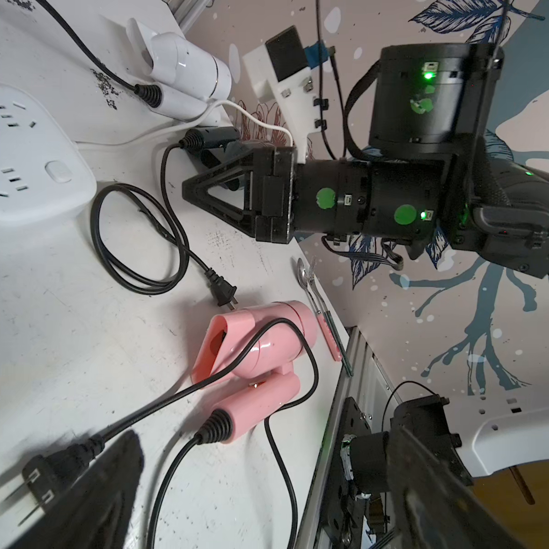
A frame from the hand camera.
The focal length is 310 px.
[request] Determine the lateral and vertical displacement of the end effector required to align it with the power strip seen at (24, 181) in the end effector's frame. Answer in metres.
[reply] Left: 0.157 metres; up: 0.044 metres
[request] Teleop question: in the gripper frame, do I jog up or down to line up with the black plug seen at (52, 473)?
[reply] Down
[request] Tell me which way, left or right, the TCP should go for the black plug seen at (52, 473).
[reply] Left
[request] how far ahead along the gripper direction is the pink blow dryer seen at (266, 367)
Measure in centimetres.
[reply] About 16.8 centimetres
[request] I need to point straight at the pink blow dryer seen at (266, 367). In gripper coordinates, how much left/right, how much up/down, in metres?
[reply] Right: 0.004 metres; down: 0.131 metres
